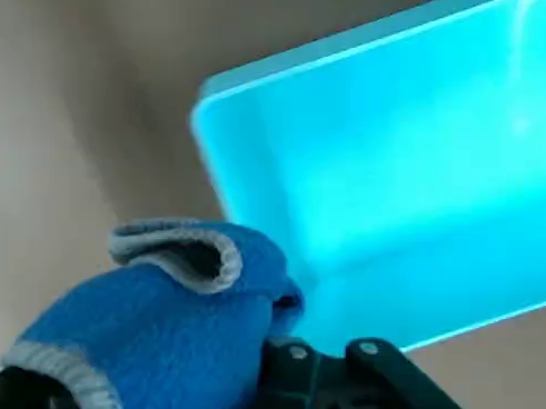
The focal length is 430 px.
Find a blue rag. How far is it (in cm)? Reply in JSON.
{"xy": [152, 342], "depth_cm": 9.4}
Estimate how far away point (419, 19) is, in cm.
27.1
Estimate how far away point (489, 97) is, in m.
0.367
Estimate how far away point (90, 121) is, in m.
0.342
